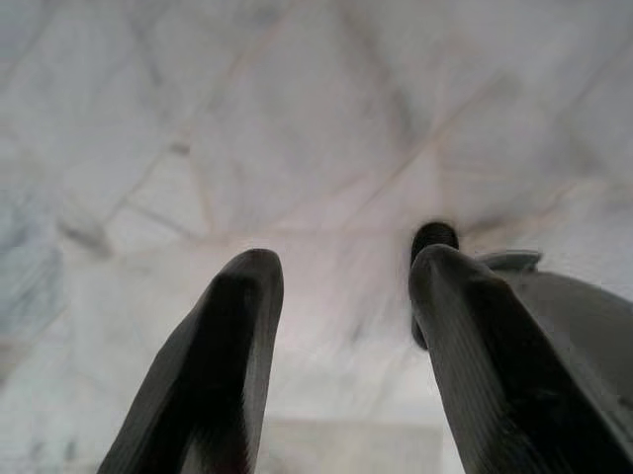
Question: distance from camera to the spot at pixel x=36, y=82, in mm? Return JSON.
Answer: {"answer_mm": 828}

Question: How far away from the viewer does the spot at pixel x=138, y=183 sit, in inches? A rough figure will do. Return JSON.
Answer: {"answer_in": 28}

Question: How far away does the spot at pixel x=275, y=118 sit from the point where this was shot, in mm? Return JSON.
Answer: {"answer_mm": 639}

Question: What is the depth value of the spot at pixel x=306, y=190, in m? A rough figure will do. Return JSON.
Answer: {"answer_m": 0.64}

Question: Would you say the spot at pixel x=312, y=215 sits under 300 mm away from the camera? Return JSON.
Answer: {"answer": false}

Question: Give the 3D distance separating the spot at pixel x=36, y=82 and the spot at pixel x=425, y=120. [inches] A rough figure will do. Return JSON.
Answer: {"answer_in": 31}

